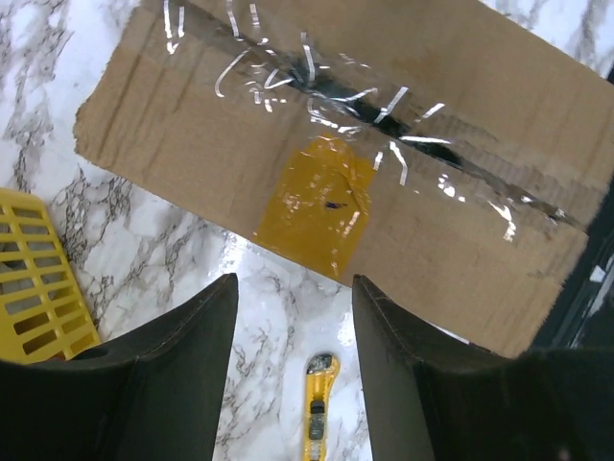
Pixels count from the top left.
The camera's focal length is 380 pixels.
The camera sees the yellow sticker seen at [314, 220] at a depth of 183 mm.
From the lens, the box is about 190 mm away.
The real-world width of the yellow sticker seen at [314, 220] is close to 47 mm.
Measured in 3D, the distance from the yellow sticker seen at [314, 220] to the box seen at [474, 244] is 82 mm.
